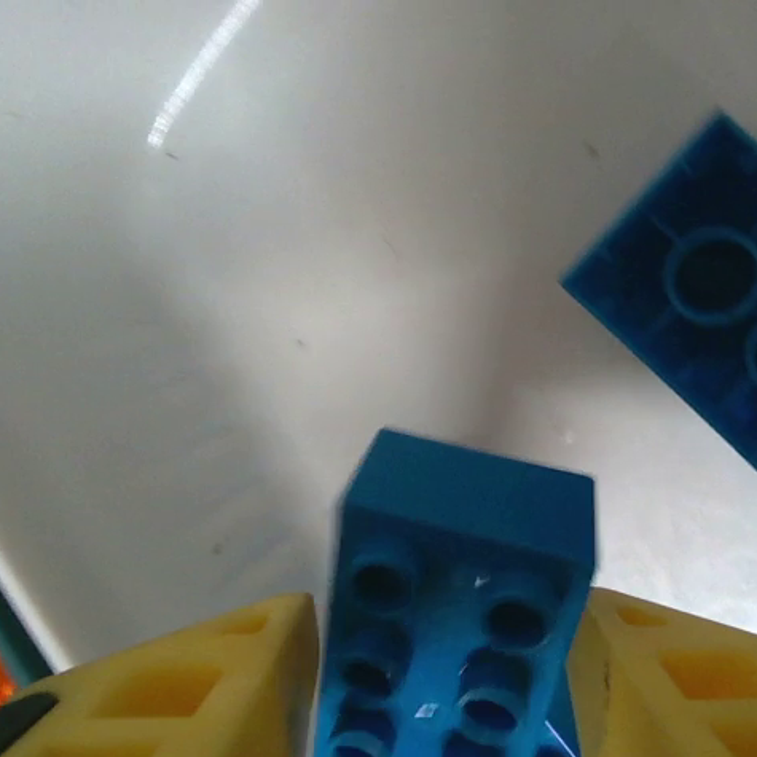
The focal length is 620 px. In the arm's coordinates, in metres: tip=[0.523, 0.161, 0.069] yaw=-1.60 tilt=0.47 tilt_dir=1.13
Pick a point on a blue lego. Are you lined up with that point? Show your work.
Blue lego: at (461, 544)
Where the gripper would land: (441, 619)
Gap right in the image ≈ 0.008 m
Gap up in the image ≈ 0.021 m
Image right, in the arm's axes = (cos(yaw), sin(yaw)) = (cos(-1.60), sin(-1.60)) = (-0.029, -1.000)
Image up, in the arm's axes = (-sin(yaw), cos(yaw)) = (1.000, -0.029)
Move = gap right × image right + gap up × image up = 0.008 × (-0.029, -1.000) + 0.021 × (1.000, -0.029) = (0.021, -0.009) m
Target = tip + move = (0.523, 0.161) + (0.021, -0.009) = (0.544, 0.152) m
Length of the move = √(0.021² + (-0.009)²) = 0.023 m
Lined up (within 0.02 m)? 0.023 ≥ 0.02, so no
